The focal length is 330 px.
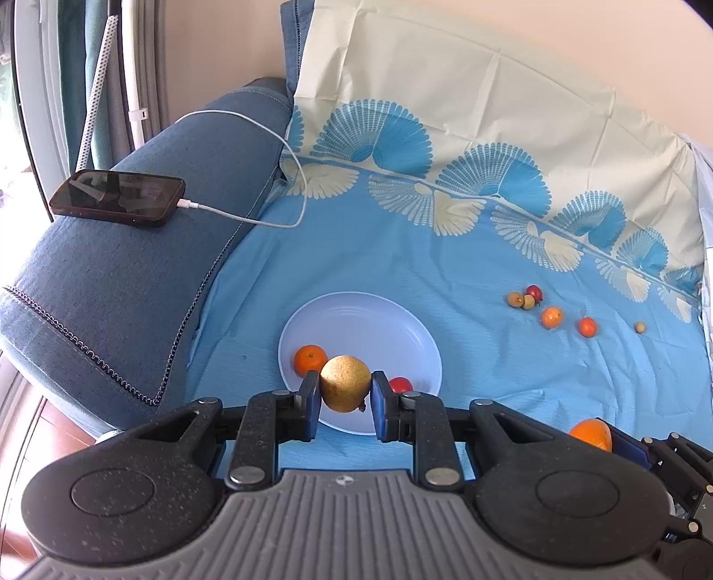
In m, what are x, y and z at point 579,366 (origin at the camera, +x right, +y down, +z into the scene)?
(0.379, 0.111, 0.437)

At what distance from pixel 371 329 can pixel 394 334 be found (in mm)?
31

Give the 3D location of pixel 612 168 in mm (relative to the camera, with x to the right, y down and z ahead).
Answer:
(639, -313, 564)

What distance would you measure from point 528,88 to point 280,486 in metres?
0.770

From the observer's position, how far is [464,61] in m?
0.508

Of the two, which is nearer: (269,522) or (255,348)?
(269,522)

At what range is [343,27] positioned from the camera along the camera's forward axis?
1.607 feet

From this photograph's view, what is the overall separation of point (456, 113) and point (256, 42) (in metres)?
0.552

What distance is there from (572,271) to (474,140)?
13.93 inches

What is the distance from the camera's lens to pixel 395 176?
67.4 cm

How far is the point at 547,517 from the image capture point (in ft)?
0.138

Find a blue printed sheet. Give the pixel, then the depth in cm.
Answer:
[401,249], 54.0 cm

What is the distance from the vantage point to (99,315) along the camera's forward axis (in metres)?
0.218

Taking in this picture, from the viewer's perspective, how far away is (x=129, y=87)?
50.8 centimetres

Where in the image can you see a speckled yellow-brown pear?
(345,382)

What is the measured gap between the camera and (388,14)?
0.468 meters

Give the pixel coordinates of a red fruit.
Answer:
(399, 383)

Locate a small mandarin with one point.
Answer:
(309, 359)

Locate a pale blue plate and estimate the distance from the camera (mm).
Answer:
(356,321), 425 mm

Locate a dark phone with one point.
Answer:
(118, 197)

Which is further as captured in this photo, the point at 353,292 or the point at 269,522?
the point at 353,292

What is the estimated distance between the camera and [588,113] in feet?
1.687
